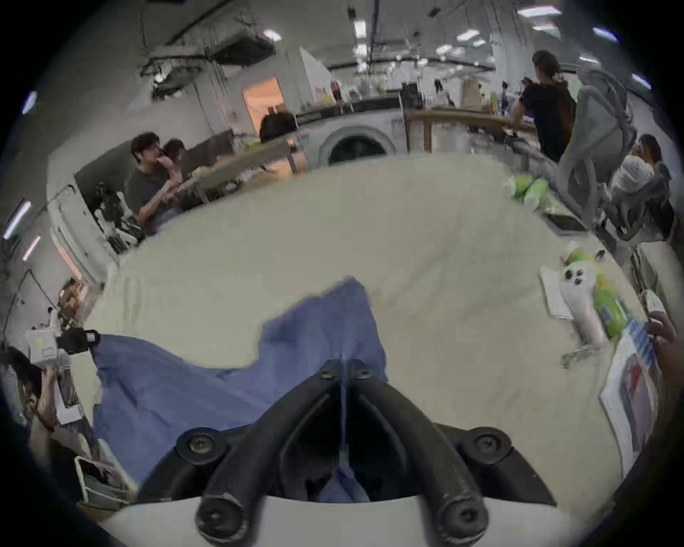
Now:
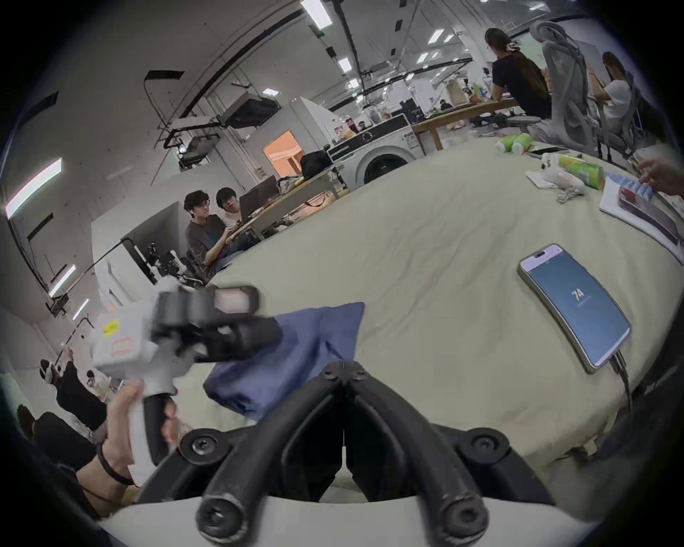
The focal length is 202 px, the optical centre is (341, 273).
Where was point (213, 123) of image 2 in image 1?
[199, 55]
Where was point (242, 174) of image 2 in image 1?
[214, 115]
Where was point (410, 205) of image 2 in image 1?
[356, 248]
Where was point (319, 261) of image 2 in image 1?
[213, 302]
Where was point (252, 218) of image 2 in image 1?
[191, 178]
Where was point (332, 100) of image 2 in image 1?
[334, 59]
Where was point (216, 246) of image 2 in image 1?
[151, 202]
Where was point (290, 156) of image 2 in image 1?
[270, 105]
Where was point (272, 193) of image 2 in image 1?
[222, 151]
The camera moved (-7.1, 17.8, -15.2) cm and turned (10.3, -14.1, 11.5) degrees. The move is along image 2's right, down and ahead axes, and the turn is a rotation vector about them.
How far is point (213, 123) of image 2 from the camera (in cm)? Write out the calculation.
In image 1: (199, 55)
Lens distortion: too large to triangulate
Depth by eye ≈ 375.0 cm
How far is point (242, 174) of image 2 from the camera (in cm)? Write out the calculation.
In image 1: (214, 115)
Lens distortion: too large to triangulate
Depth by eye ≈ 530.0 cm
